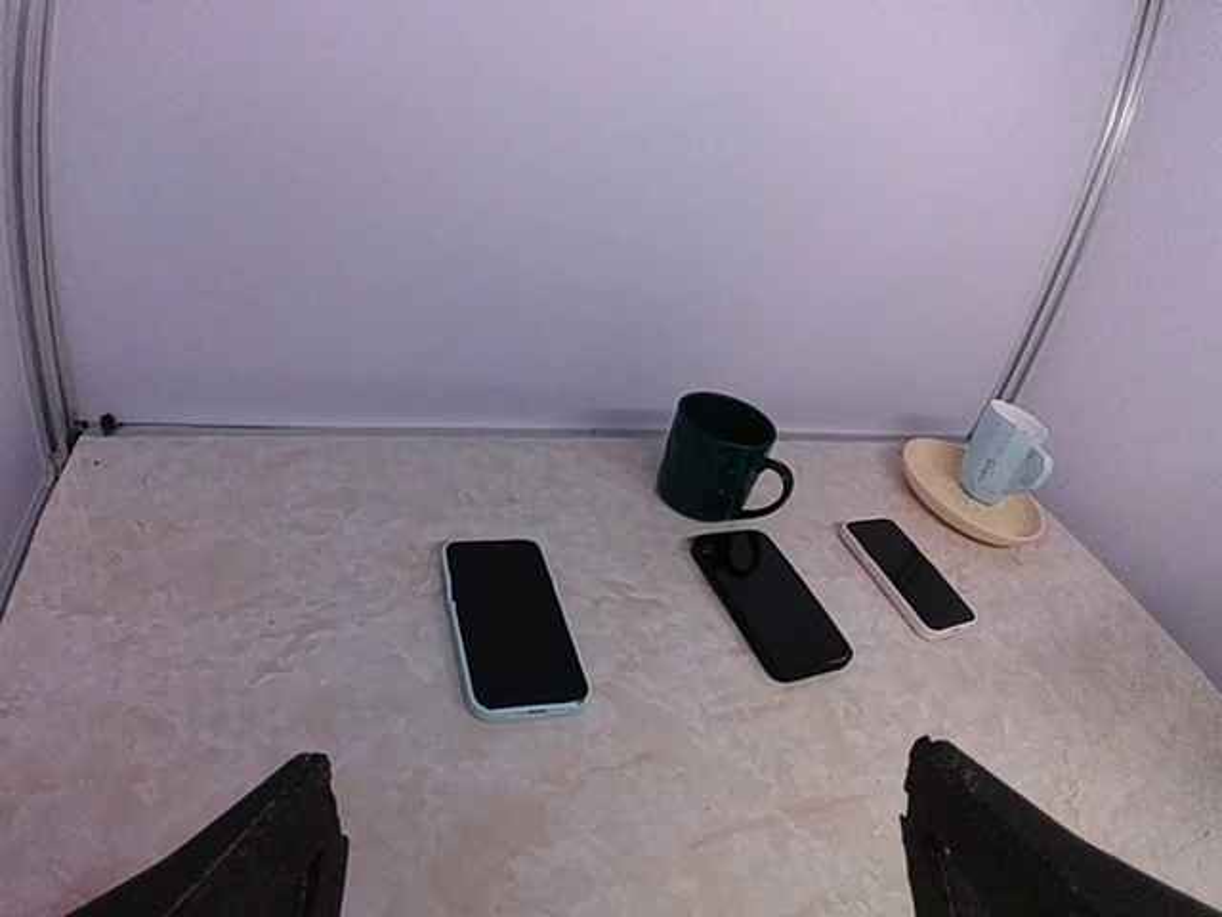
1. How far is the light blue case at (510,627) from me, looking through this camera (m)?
I'd estimate 0.420 m.
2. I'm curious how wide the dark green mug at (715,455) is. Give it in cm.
Somewhere near 11.3 cm.
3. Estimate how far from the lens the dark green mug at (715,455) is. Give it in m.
Maybe 0.544 m.
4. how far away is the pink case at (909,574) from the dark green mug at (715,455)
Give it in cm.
It comes to 22.0 cm.
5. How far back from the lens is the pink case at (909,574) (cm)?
About 57.4 cm from the camera.
